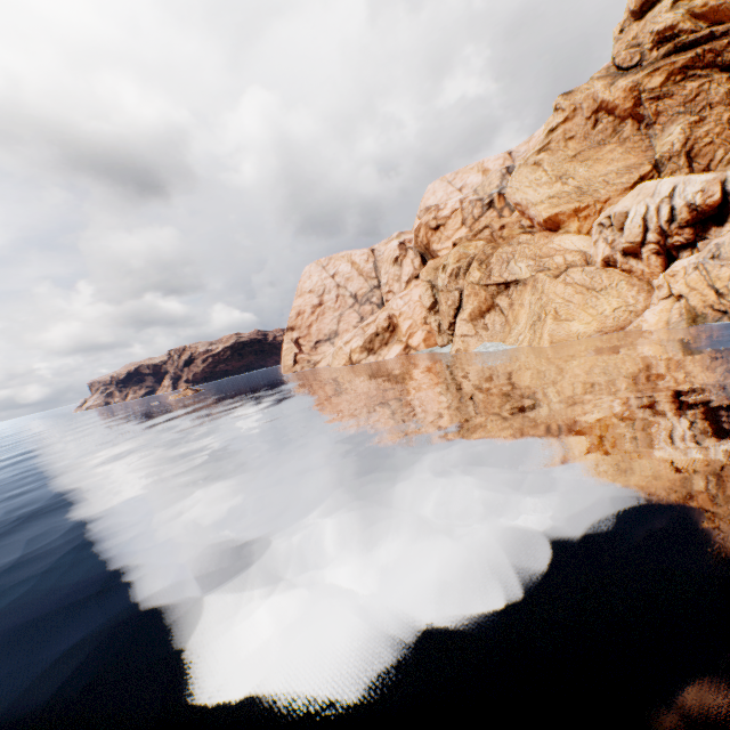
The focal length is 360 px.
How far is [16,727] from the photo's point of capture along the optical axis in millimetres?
7262

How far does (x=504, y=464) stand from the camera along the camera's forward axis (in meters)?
13.5

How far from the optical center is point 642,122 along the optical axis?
38344 millimetres

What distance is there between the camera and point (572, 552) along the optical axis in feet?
27.5

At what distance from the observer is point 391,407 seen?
26781 millimetres

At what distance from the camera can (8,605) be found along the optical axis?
39.3ft

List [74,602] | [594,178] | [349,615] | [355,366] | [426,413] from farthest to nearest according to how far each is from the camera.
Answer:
[355,366] → [594,178] → [426,413] → [74,602] → [349,615]

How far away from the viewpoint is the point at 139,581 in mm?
11539

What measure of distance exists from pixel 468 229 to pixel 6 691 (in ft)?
234

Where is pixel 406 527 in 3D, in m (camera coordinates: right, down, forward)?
(1.25, 4.87, 10.93)

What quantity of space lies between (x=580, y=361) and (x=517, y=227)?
1489 inches

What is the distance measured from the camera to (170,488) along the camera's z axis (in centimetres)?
2008

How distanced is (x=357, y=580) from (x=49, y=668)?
296 inches

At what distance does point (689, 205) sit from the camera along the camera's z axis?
33.5 metres

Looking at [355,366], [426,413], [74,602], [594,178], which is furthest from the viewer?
[355,366]

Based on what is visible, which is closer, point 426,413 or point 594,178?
point 426,413

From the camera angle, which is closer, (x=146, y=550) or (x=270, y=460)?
(x=146, y=550)

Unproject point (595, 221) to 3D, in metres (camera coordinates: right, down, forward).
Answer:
(27.23, -16.88, 43.03)

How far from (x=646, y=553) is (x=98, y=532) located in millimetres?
20191

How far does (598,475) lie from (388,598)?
7.62 m

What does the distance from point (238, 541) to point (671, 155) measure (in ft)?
168

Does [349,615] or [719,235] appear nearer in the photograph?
[349,615]

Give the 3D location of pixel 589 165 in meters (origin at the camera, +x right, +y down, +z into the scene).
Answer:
(26.83, -23.82, 43.69)
